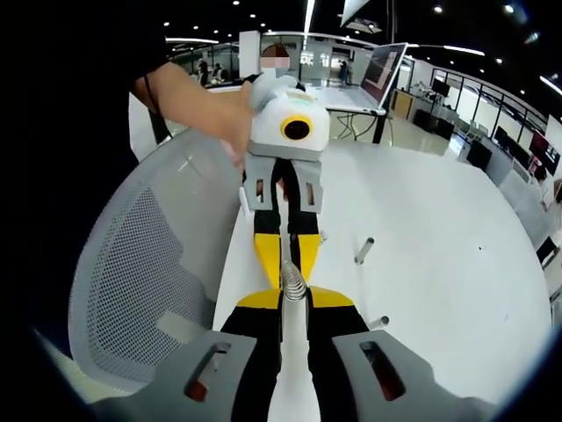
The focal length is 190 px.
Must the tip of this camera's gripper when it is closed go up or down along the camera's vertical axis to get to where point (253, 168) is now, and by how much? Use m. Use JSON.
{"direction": "up", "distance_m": 0.100}

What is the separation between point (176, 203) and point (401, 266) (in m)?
0.381

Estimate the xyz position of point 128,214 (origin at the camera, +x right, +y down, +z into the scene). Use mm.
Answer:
(-197, 8, 166)

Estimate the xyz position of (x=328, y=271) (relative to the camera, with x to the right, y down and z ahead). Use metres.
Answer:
(0.061, 0.096, 0.269)

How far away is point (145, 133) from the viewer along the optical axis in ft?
4.920

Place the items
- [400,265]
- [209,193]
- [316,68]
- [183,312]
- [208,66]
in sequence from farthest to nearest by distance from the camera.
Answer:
1. [316,68]
2. [208,66]
3. [209,193]
4. [400,265]
5. [183,312]

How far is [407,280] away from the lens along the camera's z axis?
24.8cm

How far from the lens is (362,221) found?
1.133ft

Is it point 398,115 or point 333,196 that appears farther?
point 398,115

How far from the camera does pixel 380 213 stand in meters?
0.362

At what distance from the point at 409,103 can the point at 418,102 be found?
0.884 feet

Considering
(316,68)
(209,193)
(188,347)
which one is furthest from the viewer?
(316,68)

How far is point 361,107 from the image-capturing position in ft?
1.525

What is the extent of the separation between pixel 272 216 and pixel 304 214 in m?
0.031

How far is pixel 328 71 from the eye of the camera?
13.101ft

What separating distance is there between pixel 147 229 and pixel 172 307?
108 mm

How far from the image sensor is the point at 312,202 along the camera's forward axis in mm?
183

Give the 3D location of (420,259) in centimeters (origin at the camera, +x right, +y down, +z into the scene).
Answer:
(24.5, 9.6, 27.5)

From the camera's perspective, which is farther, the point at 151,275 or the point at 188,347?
the point at 151,275

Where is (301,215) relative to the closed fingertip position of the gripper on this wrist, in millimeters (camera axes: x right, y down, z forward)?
(8, -55, 52)

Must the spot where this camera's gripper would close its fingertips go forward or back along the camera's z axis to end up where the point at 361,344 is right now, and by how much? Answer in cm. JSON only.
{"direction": "back", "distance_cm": 7.6}

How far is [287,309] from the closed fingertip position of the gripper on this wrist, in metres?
0.124

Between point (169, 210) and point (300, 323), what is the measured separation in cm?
24.0

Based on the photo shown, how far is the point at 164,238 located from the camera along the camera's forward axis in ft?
0.699

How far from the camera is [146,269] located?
172 millimetres

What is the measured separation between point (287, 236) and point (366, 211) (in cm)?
17.5

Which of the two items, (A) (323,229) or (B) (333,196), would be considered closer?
(A) (323,229)
